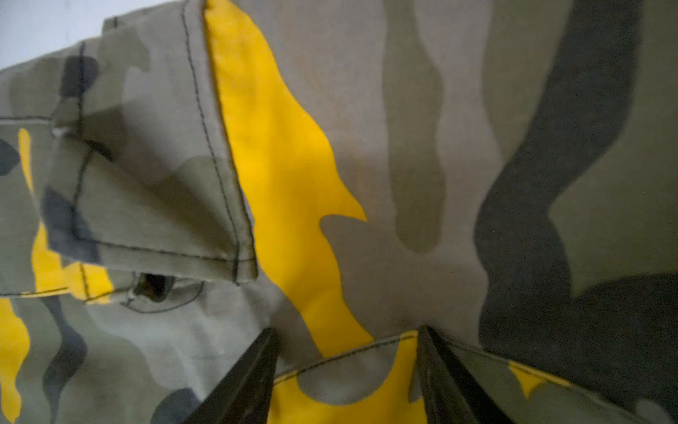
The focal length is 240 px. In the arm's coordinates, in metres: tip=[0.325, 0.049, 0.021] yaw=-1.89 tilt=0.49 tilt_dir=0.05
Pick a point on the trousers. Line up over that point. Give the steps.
Trousers: at (403, 147)
Spot straight below the gripper: (343, 340)
Offset right in the image: about 0.024 m
Offset up in the image: about 0.070 m
Image right, in the arm's axes = (cos(yaw), sin(yaw)) = (cos(-1.89), sin(-1.89)) = (-0.314, -0.949)
Image up, in the arm's axes = (-sin(yaw), cos(yaw)) = (0.949, -0.314)
Move = offset right * image right + offset up * image up = 0.024 * (-0.314, -0.949) + 0.070 * (0.949, -0.314) = (0.059, -0.045) m
New position = tip + move = (0.325, 0.049) + (0.059, -0.045) = (0.384, 0.004) m
Distance to move = sqrt(0.059^2 + (-0.045)^2) = 0.074 m
Lined up before the move (within 0.02 m)? 0.074 >= 0.02, so no
